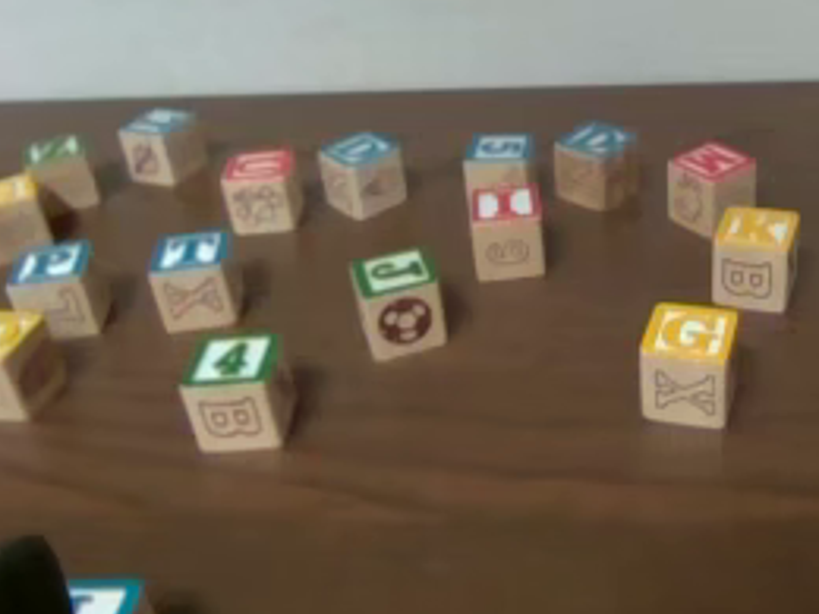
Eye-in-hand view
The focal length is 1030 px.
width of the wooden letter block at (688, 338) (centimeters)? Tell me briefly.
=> Looks like 3.1 cm.
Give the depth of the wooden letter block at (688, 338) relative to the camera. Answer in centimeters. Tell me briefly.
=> I'd estimate 34.9 cm.
